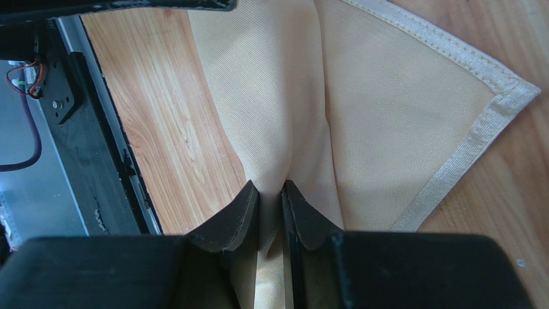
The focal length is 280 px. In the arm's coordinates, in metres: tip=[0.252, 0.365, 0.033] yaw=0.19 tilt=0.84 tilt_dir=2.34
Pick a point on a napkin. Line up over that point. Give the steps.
Napkin: at (386, 116)
Spot straight below the gripper: (289, 175)
Gap right in the picture ≈ 0.053 m
Gap up in the picture ≈ 0.037 m
Picture right, in the arm's axes = (cos(yaw), sin(yaw)) = (cos(0.19), sin(0.19)) = (0.982, 0.189)
Picture up, in the arm's axes = (-sin(yaw), cos(yaw)) = (-0.189, 0.982)
Move = gap right × picture right + gap up × picture up = 0.053 × (0.982, 0.189) + 0.037 × (-0.189, 0.982) = (0.045, 0.046) m
Target = tip + move = (0.252, 0.365) + (0.045, 0.046) = (0.297, 0.411) m
Distance to move = √(0.045² + 0.046²) = 0.064 m
Already lined up (within 0.02 m)? 0.064 ≥ 0.02, so no
